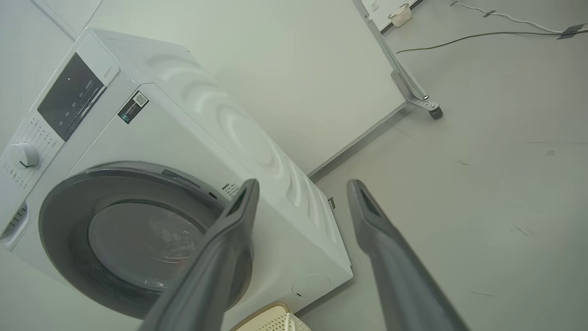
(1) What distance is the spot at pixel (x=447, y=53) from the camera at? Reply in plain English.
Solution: The camera sees the spot at pixel (x=447, y=53) at a depth of 1.284 m.
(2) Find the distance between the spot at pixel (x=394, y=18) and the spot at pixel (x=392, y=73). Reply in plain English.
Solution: The spot at pixel (x=392, y=73) lies at a distance from the spot at pixel (x=394, y=18) of about 2.057 m.
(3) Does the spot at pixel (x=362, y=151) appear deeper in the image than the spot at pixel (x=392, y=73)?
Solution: Yes.
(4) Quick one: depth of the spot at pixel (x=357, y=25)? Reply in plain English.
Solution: The spot at pixel (x=357, y=25) sits 0.874 m from the camera.
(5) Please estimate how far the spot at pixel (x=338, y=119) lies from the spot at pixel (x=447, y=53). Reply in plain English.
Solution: A string stretched from the spot at pixel (x=338, y=119) to the spot at pixel (x=447, y=53) would measure 0.864 m.
